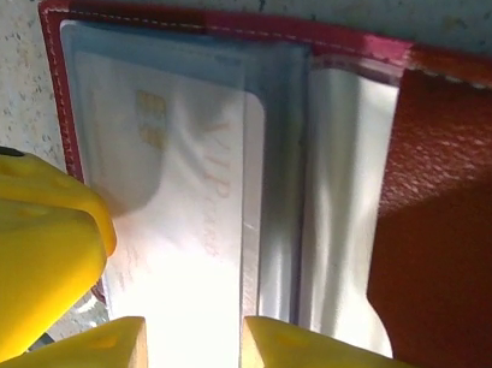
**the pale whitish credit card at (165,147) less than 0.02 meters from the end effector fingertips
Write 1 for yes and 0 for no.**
0

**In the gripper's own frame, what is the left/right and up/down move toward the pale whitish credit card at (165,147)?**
left by 0.006 meters and up by 0.033 meters

